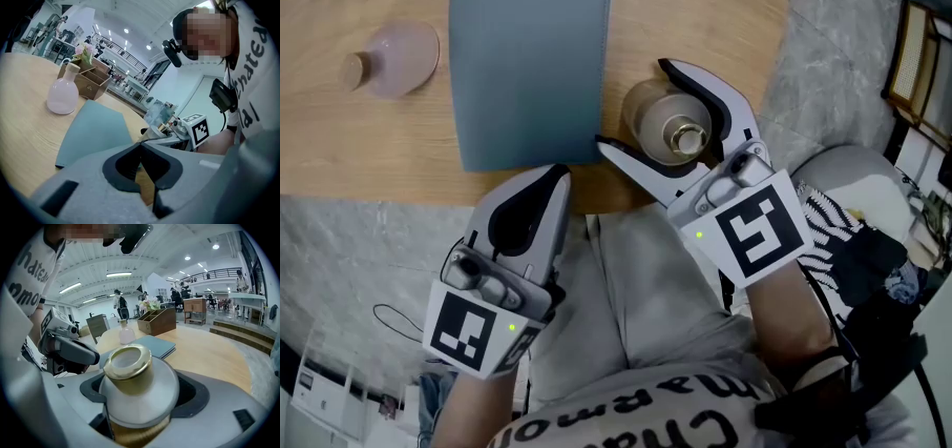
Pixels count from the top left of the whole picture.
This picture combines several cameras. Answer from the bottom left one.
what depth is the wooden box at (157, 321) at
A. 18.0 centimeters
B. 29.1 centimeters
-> B. 29.1 centimeters
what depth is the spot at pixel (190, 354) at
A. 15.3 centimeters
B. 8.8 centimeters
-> A. 15.3 centimeters
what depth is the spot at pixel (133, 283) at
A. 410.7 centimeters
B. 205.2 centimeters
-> A. 410.7 centimeters
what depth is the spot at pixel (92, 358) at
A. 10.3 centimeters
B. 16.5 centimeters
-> A. 10.3 centimeters
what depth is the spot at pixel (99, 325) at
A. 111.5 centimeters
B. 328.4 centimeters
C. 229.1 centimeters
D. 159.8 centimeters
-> D. 159.8 centimeters
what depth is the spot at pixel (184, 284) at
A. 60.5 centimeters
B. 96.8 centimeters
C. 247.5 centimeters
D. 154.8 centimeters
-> C. 247.5 centimeters
